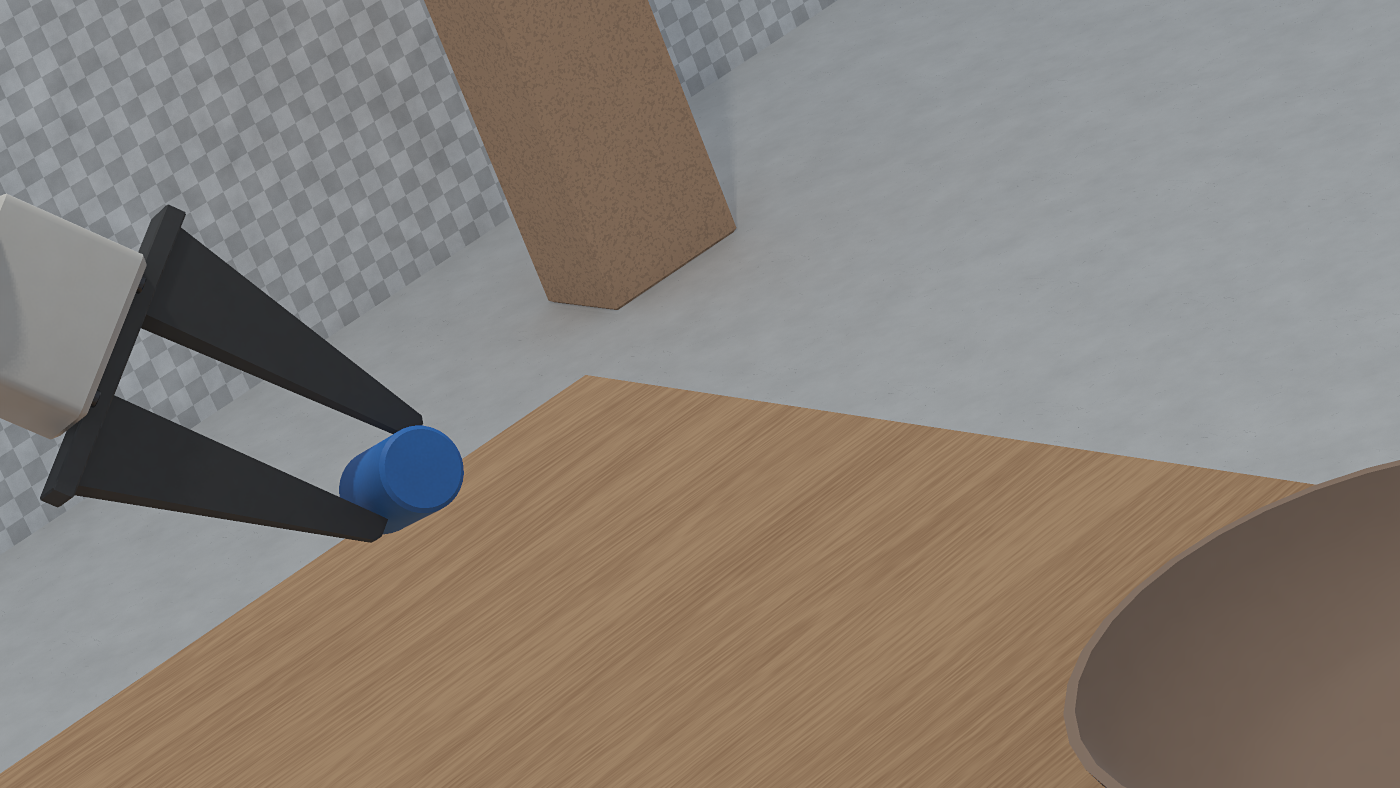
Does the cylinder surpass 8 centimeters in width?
No
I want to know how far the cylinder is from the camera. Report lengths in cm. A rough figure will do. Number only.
97
